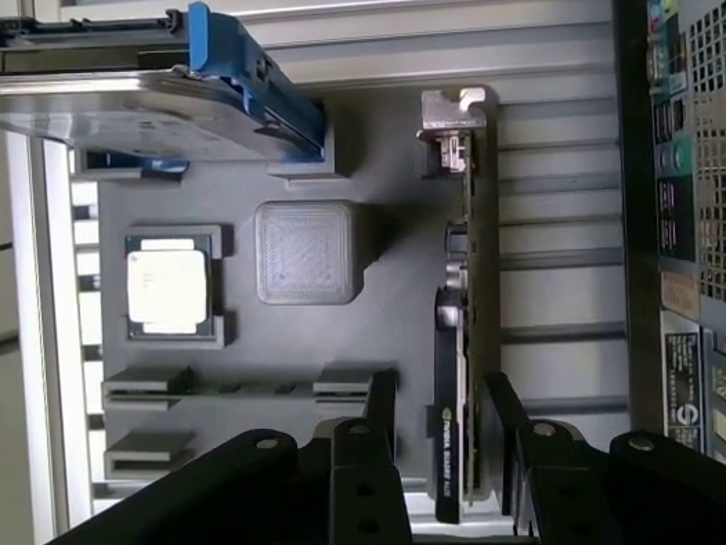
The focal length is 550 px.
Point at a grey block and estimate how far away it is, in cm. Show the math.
Pixel: (307, 251)
Edge pixels: (311, 201), (311, 305)
Size in the image = 305 - 201 = 104 px
True size ≈ 2.8 cm
Depth = focal length · true size / size in the image = 550 · 2.8 / 104 = 14.8 cm
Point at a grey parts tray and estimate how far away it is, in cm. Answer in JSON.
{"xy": [394, 299], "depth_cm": 28.6}
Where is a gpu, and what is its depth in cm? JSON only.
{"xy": [468, 259], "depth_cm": 21.5}
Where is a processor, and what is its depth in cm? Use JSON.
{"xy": [169, 285], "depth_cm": 27.8}
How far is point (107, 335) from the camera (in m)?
0.30
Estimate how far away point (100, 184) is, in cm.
29.5
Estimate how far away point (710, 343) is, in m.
0.26
